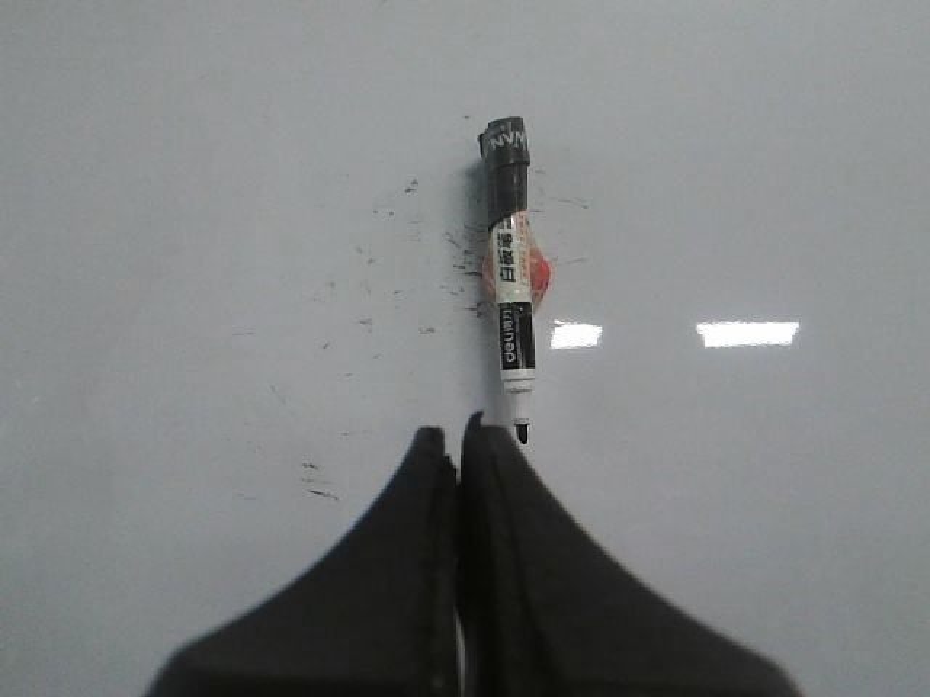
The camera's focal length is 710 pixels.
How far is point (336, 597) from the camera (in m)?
0.066
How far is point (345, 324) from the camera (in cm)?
32.8
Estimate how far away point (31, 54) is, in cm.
34.5
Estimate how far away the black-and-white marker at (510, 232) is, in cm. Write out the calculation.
Physical size ≈ 13.4 cm
Opposite edges: (501, 120), (528, 426)
Apparent size = √((528 − 501)² + (426 − 120)²) = 307 px
Distance = focal length × physical size / apparent size = 710 × 13.4 / 307 = 31.0 cm
